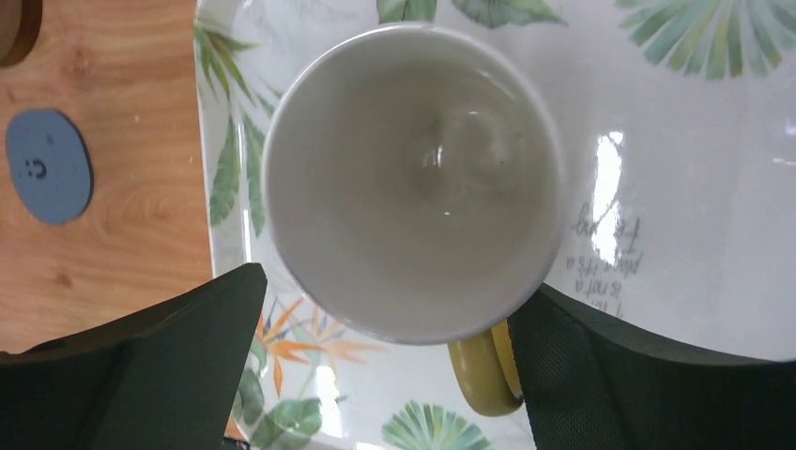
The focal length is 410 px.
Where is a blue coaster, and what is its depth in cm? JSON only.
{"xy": [47, 164], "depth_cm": 29.2}
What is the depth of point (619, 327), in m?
0.088
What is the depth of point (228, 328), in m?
0.120
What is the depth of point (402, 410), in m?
0.242
